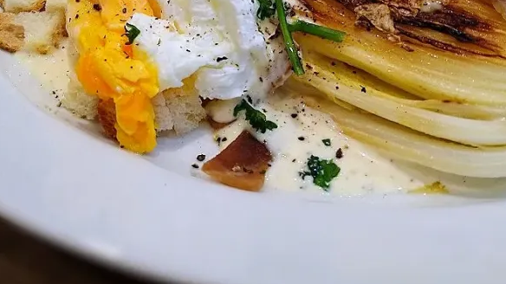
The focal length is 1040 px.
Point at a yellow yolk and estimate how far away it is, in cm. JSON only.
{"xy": [113, 48], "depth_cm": 29.6}
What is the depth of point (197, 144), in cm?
30.6
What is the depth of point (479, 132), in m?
0.291
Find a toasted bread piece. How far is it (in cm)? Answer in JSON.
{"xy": [25, 30], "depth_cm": 32.5}
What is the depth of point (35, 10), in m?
0.332
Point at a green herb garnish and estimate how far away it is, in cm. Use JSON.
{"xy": [301, 29], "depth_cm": 30.8}
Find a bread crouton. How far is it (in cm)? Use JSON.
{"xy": [166, 112], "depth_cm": 30.1}
